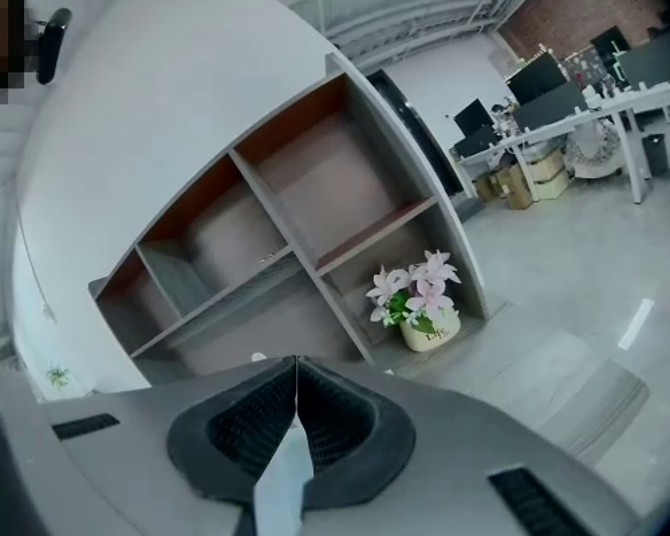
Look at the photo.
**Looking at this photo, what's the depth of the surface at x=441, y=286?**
335 millimetres

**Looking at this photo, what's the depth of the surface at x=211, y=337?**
518 millimetres

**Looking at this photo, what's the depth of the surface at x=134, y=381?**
545 millimetres

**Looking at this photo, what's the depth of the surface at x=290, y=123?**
342 millimetres

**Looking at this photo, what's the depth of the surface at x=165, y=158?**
394 millimetres

